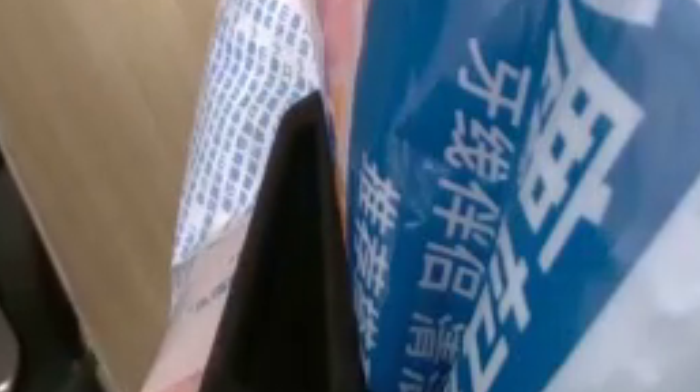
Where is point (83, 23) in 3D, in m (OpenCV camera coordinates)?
(-0.129, -0.083, 0.418)

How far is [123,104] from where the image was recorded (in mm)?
416

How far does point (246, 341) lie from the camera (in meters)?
0.086

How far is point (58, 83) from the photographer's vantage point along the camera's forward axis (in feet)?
1.342

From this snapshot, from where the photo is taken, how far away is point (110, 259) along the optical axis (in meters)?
0.399

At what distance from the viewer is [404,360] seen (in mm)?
79

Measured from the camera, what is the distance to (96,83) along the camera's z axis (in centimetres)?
41.4

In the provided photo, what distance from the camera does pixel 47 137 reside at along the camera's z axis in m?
0.403

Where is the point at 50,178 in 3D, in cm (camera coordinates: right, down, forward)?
(-13.8, -0.8, 40.0)

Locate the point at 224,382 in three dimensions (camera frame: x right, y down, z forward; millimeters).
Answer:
(-12, 17, 82)

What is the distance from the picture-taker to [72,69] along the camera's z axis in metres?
0.412

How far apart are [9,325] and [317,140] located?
965 mm

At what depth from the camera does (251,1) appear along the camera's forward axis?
136 mm
